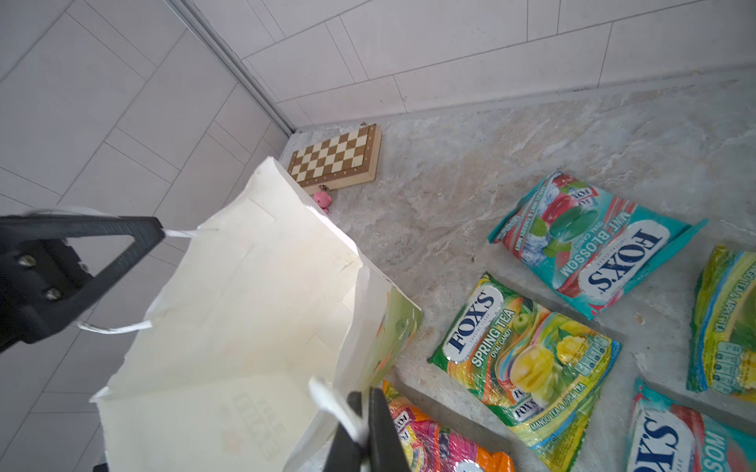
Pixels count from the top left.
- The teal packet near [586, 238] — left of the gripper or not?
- No
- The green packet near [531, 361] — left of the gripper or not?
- No
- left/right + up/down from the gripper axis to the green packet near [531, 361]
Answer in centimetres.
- Right: 18.3 centimetres / down: 13.6 centimetres
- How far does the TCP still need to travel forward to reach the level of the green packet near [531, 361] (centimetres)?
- ~14.2 centimetres
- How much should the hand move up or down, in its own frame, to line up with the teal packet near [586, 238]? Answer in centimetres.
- Down: 3.2 centimetres
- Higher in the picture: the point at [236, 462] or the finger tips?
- The finger tips
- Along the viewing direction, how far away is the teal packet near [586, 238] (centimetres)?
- ~29.8 centimetres
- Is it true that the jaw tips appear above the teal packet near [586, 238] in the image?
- No
